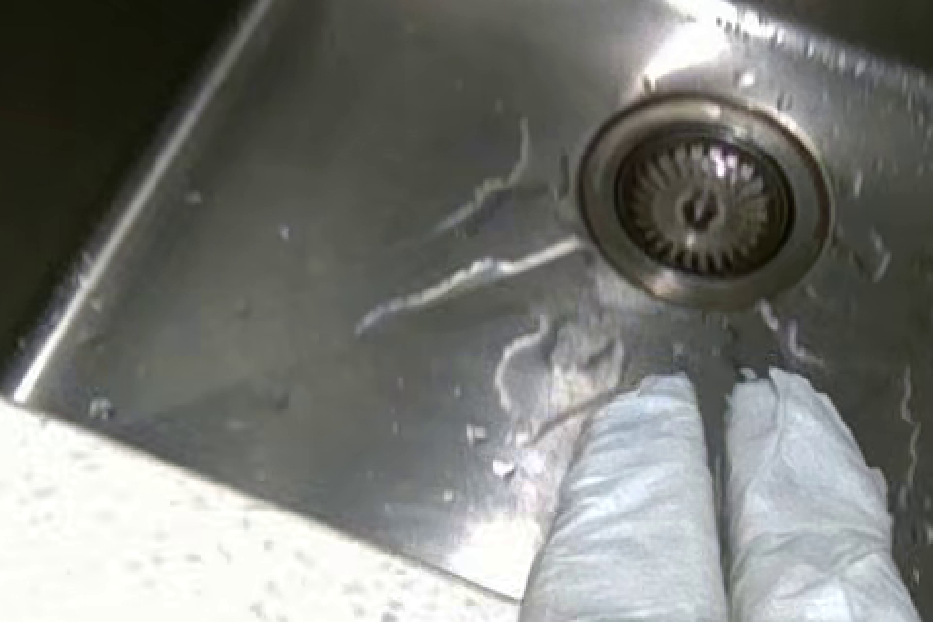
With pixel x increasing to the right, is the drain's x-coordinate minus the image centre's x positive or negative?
positive
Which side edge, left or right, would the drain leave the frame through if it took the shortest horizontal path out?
right
